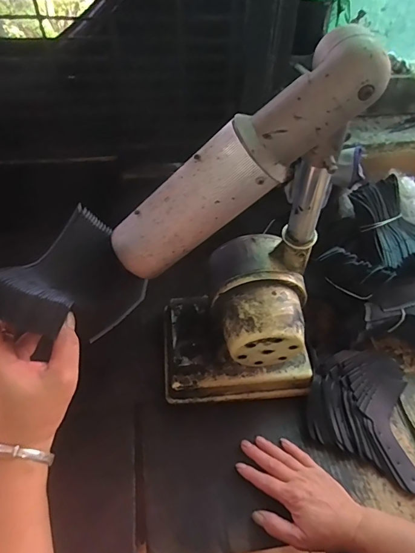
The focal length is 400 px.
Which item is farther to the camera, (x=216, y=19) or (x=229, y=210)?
(x=216, y=19)

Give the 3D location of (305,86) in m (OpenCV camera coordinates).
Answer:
(0.070, -0.136, 0.283)

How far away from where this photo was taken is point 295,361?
1.869ft

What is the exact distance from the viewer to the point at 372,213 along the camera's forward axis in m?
0.62

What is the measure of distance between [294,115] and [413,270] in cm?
45.4

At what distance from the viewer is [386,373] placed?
0.61 m

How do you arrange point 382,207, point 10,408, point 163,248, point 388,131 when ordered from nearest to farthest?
point 10,408, point 163,248, point 382,207, point 388,131

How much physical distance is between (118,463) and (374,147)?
68.4 centimetres

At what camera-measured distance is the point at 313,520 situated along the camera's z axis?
18.08 inches

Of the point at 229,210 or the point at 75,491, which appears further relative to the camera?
the point at 75,491

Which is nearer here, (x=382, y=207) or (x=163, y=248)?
(x=163, y=248)

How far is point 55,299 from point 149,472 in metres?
0.33

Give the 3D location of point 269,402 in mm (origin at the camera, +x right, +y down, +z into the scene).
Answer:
(94, 190, 598)

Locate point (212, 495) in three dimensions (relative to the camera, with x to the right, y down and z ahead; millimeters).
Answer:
(6, 290, 523)

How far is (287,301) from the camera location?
47.5 centimetres

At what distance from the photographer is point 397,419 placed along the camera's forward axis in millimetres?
576

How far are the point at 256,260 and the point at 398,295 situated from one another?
28.4 cm

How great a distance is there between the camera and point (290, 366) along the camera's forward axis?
0.57 meters

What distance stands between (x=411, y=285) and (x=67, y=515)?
588 millimetres

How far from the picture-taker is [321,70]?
27.7 centimetres

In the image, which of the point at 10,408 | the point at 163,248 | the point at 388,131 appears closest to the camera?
the point at 10,408

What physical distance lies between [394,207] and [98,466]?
593 millimetres

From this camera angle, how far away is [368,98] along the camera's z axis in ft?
0.91
